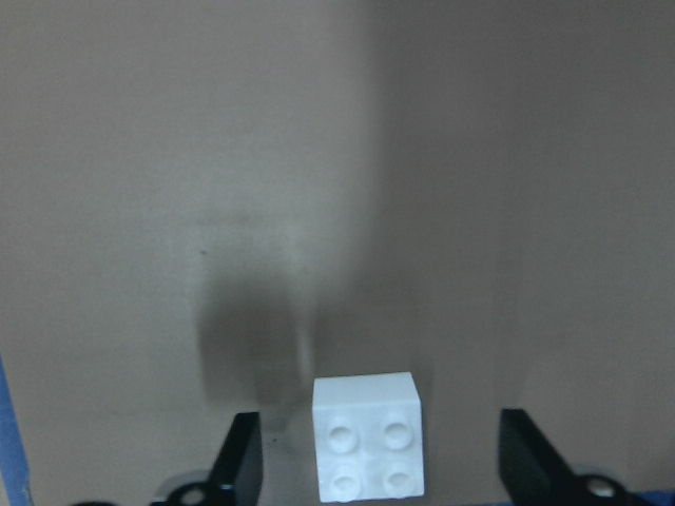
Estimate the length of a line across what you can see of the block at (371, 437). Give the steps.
Physical span ≈ 3.2 cm
Edges: (314, 441), (421, 434)
Span in the image = √((421 − 314)² + (441 − 434)²) = 107 px
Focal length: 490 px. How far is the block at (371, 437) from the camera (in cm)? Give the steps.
Depth = focal length × physical span ÷ span in the image = 490 × 3.2 ÷ 107 = 14.7 cm
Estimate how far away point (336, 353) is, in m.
0.163
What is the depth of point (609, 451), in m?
0.171
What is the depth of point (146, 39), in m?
0.142
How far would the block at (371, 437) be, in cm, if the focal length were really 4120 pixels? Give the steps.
Depth = focal length × physical span ÷ span in the image = 4120 × 3.2 ÷ 107 = 123.2 cm
